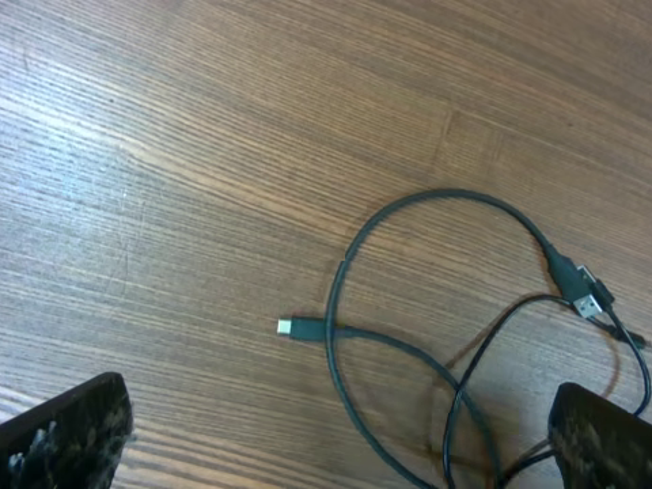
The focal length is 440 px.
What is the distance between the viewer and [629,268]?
0.925 feet

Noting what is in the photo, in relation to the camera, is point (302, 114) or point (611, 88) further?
point (611, 88)

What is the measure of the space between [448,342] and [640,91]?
0.721ft

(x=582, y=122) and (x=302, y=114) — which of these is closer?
(x=302, y=114)

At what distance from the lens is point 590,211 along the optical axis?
27.9cm

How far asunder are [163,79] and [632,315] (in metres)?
0.322

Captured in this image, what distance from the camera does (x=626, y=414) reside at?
73 millimetres

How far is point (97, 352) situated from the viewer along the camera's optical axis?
22.4 centimetres

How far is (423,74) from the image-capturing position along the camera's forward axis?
262mm

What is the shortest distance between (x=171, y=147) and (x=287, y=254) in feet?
0.272

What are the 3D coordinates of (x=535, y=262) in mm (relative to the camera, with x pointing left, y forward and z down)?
(-132, 270, 11)

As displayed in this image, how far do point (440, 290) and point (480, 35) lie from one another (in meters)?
0.160

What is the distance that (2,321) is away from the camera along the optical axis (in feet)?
0.713

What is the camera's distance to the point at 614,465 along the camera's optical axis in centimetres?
7.2

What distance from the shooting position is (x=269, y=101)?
0.245 m

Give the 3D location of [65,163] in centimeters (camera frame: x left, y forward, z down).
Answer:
(13.0, 22.6, -4.1)

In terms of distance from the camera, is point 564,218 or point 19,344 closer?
point 19,344

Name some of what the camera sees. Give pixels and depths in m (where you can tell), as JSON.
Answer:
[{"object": "wooden table", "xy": [116, 163], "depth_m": 0.230}, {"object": "cables", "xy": [462, 194]}]
